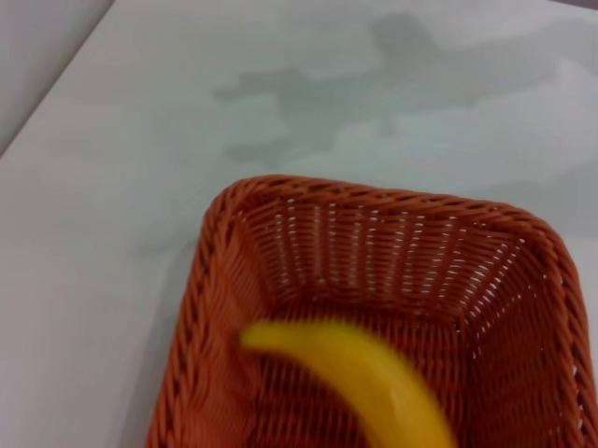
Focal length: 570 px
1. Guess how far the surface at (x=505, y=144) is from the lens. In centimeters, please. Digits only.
58.9
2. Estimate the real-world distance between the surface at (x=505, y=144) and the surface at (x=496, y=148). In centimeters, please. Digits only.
1.2
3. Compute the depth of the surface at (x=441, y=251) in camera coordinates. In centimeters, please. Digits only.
41.0
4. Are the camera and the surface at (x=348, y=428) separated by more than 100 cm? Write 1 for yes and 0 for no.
0
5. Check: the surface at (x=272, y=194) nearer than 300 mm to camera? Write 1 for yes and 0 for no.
0
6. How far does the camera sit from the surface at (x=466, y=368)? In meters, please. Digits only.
0.437
